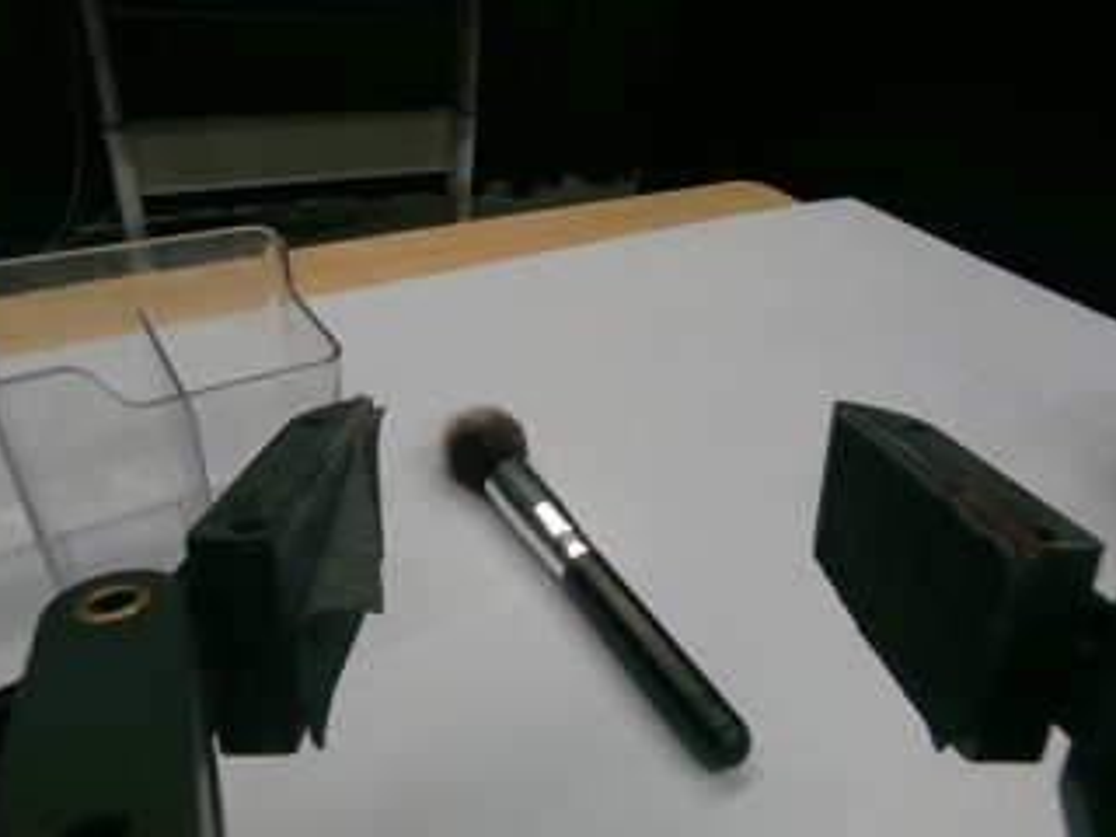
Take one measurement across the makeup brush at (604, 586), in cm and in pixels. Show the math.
Real size ≈ 15.5 cm
Opposite edges: (458, 416), (746, 752)
Size in pixels = sqrt((746 - 458)^2 + (752 - 416)^2) = 443 px
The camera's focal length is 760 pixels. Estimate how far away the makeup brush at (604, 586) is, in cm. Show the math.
Distance from the camera = focal length * real size / size in pixels = 760 * 15.5 / 443 = 26.6 cm
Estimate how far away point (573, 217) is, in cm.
59.0
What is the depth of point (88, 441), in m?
0.183
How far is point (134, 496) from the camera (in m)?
0.199
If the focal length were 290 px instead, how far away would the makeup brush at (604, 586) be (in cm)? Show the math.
Distance from the camera = focal length * real size / size in pixels = 290 * 15.5 / 443 = 10.1 cm
